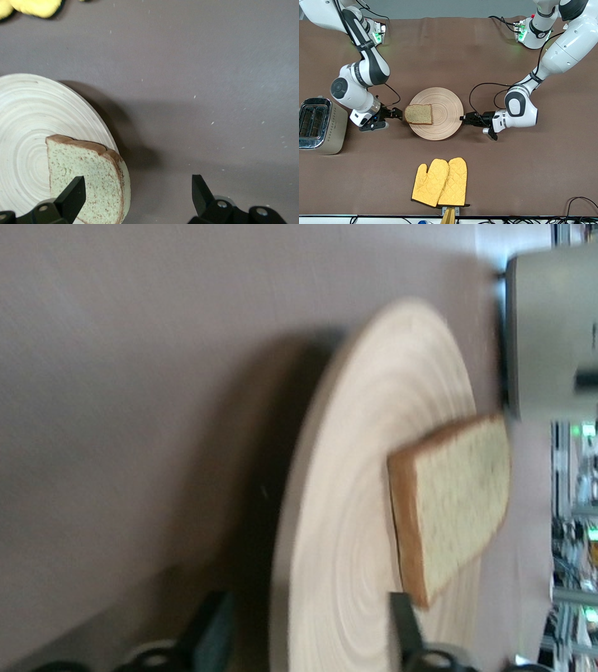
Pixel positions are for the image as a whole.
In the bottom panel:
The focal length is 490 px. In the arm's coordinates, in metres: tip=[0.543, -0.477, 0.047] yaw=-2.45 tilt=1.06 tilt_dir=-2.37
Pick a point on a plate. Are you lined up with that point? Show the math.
Plate: pixel (336, 560)
Going straight down, the gripper lands at: (192, 611)
Offset right in the picture ≈ 0.086 m
Offset up in the picture ≈ 0.002 m
Picture right, in the arm's axes = (cos(yaw), sin(yaw)) = (cos(-2.45), sin(-2.45)) = (-0.770, -0.638)
Picture up, in the arm's axes = (-sin(yaw), cos(yaw)) = (0.638, -0.770)
Move = offset right · picture right + offset up · picture up = 0.086 · (-0.770, -0.638) + 0.002 · (0.638, -0.770) = (-0.065, -0.056) m
Target = tip + move = (0.543, -0.477) + (-0.065, -0.056) = (0.478, -0.533) m
Distance to move = √((-0.065)² + (-0.056)²) = 0.086 m
Lined up (within 0.02 m)? 0.086 ≥ 0.02, so no
